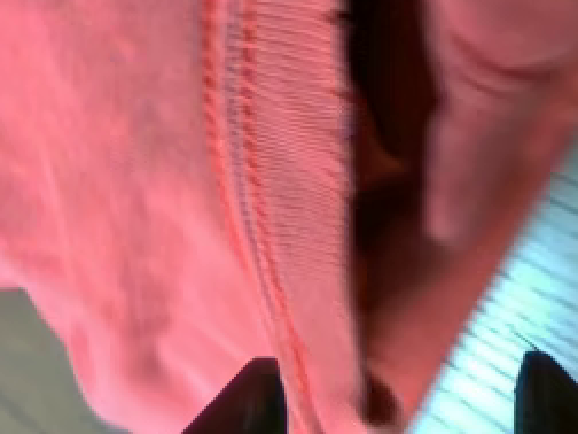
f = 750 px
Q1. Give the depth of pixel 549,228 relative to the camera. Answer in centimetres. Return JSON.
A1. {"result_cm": 15.5}

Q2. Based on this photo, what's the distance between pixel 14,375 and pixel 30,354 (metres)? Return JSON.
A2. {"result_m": 0.014}

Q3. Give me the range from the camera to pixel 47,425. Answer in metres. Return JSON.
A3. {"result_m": 0.273}

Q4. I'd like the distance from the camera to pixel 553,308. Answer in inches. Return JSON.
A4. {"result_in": 6.4}

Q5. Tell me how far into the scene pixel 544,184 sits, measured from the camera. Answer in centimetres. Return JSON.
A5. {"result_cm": 14.8}

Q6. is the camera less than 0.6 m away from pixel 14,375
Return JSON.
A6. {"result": true}

